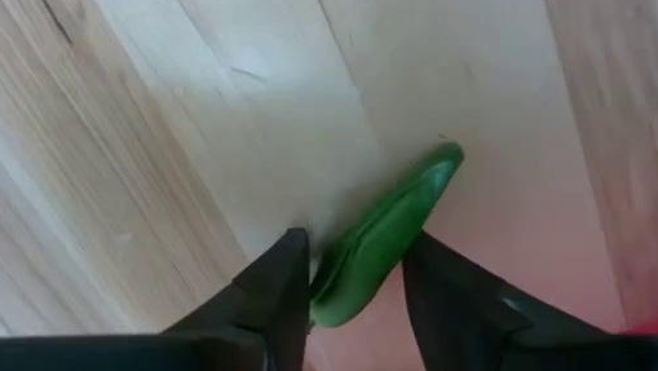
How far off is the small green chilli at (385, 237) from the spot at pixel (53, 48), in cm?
8.3 centimeters
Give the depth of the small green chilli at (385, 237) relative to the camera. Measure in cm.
9.5 centimeters
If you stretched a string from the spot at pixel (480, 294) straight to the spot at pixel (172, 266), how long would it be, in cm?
7.5 centimeters
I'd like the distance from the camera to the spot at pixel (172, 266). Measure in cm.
10.7 centimeters
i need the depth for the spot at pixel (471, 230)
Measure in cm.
10.4 centimeters
